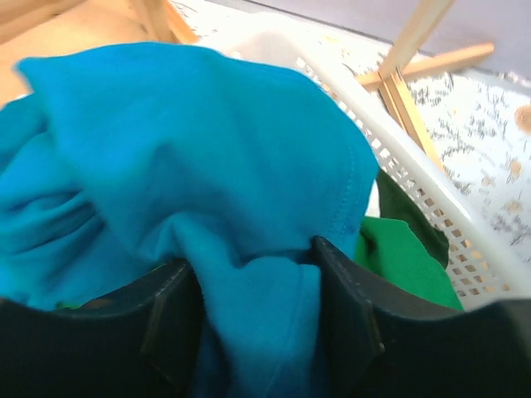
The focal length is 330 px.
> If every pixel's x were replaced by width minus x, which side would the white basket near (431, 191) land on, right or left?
left
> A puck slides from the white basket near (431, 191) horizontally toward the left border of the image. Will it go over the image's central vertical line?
yes
